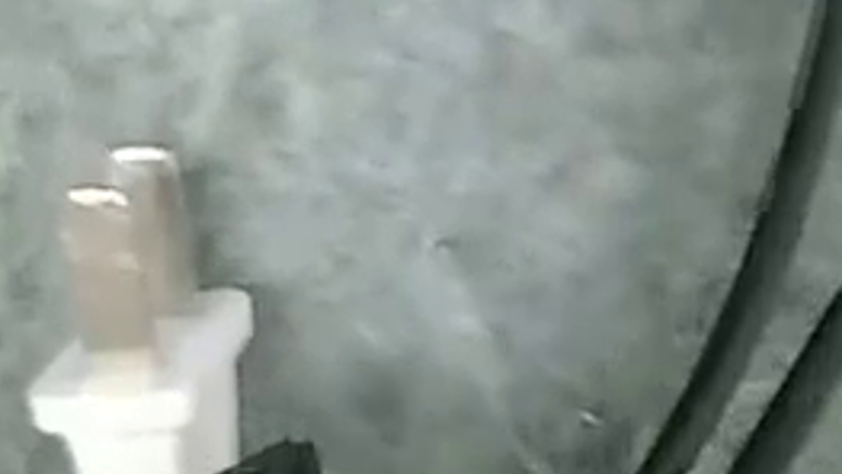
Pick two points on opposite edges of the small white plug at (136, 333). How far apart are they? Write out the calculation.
Physical size ≈ 2.1 cm
Opposite edges: (29, 390), (221, 288)
Size in pixels = √((221 − 29)² + (390 − 288)²) = 217 px
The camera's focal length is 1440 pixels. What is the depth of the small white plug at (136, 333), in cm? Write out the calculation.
Distance = focal length × physical size / size in pixels = 1440 × 2.1 / 217 = 13.9 cm
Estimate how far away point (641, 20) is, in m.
0.154
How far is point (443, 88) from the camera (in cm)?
14.8
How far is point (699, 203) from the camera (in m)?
0.162
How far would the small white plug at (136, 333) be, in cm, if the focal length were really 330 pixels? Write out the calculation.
Distance = focal length × physical size / size in pixels = 330 × 2.1 / 217 = 3.2 cm
